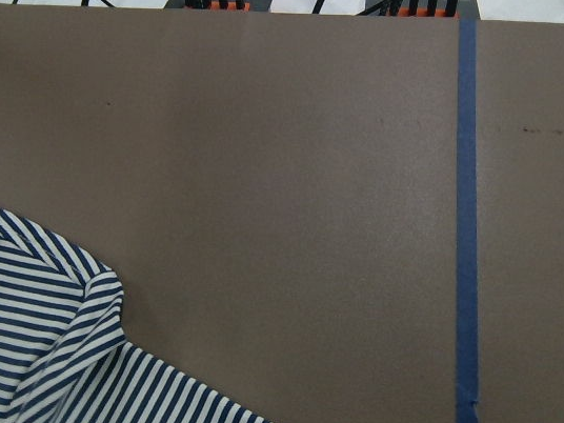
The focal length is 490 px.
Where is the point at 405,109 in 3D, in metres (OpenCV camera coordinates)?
(0.072, -0.059, 0.287)

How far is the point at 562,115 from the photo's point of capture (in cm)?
27.9

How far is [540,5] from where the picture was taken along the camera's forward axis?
0.434 m

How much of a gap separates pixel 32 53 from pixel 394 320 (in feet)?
0.938

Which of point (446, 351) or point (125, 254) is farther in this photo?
point (125, 254)

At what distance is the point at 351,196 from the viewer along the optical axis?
0.268 meters

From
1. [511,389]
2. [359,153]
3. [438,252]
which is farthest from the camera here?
[359,153]

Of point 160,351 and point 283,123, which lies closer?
point 160,351

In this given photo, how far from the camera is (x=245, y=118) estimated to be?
292 mm

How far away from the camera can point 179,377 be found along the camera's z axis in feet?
0.773

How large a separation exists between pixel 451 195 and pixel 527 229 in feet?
0.135

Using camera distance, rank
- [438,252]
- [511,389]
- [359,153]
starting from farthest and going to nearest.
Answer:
[359,153]
[438,252]
[511,389]

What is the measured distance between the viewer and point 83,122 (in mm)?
298

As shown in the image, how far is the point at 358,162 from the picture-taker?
27.6 cm

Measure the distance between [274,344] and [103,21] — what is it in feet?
0.800

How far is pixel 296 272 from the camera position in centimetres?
25.4

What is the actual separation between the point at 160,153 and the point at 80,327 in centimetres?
10.8

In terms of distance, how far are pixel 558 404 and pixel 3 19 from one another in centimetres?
40.5

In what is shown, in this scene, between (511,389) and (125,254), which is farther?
(125,254)

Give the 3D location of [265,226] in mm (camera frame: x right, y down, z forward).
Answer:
(-9, 8, 265)

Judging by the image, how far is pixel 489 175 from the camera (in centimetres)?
26.8

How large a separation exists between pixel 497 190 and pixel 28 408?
260 mm

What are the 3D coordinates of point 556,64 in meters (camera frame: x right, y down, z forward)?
(0.162, -0.087, 0.292)
